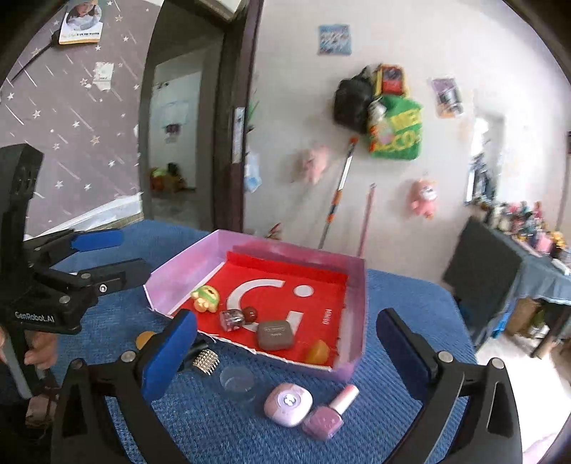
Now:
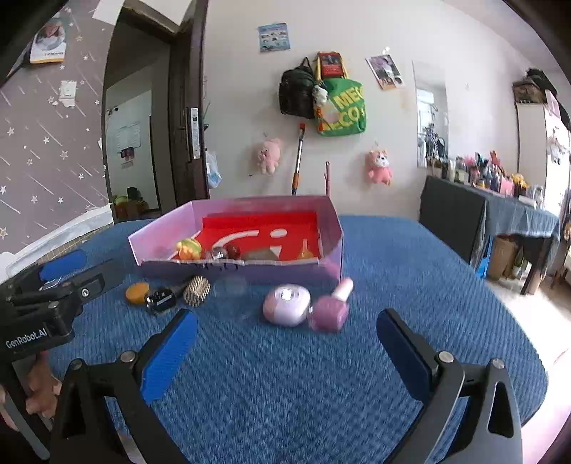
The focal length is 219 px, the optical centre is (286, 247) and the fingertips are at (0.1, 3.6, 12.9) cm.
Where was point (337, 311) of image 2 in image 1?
[330, 427]
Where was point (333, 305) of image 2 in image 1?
[329, 419]
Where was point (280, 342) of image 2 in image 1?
[272, 439]
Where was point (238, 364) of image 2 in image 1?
[232, 450]
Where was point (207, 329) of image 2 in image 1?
[210, 408]
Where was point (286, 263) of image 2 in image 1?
[296, 363]
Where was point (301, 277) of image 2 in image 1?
[310, 372]
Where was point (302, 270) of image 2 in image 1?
[312, 370]
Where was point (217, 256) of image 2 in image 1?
[232, 321]
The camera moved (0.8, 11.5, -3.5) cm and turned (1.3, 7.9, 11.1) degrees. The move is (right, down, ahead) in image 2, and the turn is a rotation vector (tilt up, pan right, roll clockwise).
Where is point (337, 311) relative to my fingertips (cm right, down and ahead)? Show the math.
In image 1: (330, 427)
Lens distortion: too large to triangulate
Depth by eye: about 20.0 cm
Right of the camera: about 4.9 cm
Down from the camera: about 6.1 cm
Offset = (right, down, depth) - fingertips = (4.9, 6.1, 20.0) - (0.1, 3.6, 12.9) = (4.8, 2.5, 7.1) cm
Between the fingers? no
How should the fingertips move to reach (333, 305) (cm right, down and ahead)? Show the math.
In image 1: (329, 419)
Lens distortion: too large to triangulate
Depth by eye: about 20.8 cm
Right of the camera: about 4.7 cm
Down from the camera: about 5.7 cm
Offset = (right, down, depth) - fingertips = (4.7, 5.7, 20.8) - (0.1, 3.6, 12.9) = (4.6, 2.1, 7.9) cm
Between the fingers? no
